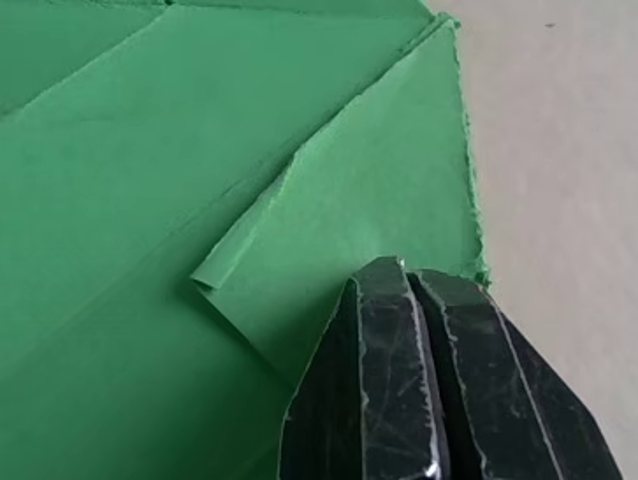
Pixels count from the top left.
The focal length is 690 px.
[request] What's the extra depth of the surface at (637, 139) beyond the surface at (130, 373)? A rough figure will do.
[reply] 2 centimeters.
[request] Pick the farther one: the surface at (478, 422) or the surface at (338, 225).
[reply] The surface at (338, 225).
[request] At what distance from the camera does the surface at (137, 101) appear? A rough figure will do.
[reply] 12 centimeters.
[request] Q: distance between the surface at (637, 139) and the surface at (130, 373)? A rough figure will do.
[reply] 9 centimeters.
